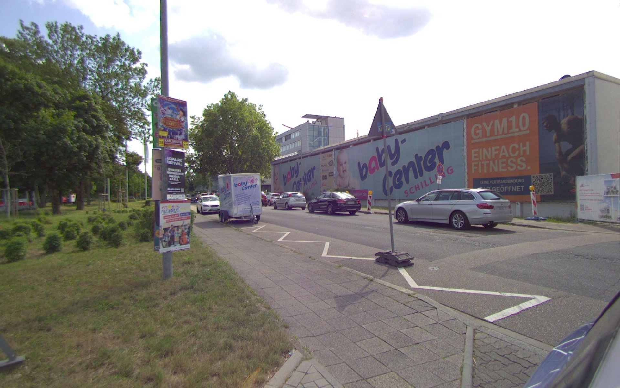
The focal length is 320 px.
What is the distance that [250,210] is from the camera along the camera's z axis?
54.4 feet

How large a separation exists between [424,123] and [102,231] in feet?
82.1

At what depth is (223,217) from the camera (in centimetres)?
1733

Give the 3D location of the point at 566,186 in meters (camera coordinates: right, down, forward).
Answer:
(15.10, -0.22, 18.58)

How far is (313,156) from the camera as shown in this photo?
4617 centimetres

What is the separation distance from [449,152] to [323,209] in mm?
11773

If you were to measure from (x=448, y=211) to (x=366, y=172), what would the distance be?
76.9ft

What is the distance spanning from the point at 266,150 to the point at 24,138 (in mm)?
45181

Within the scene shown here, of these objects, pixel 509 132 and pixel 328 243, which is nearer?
pixel 328 243

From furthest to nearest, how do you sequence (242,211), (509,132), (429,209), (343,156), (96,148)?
(343,156), (96,148), (509,132), (242,211), (429,209)

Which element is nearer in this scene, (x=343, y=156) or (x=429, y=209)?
(x=429, y=209)

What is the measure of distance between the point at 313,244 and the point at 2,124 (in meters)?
26.1

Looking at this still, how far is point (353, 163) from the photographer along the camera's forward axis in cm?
3724

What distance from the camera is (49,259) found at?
7.02 meters

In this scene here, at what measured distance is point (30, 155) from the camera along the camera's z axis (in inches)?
942

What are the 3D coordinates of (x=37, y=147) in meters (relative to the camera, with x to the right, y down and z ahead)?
(-19.51, -2.96, 23.35)

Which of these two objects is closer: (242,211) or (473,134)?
(242,211)

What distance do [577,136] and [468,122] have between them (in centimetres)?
703

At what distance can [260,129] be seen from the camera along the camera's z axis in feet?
217

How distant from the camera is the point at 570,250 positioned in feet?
22.9

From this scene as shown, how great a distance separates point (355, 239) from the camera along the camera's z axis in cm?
980

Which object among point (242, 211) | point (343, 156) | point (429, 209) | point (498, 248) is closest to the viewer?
point (498, 248)

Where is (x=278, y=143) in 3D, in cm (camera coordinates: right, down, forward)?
(-611, -1001, 7083)
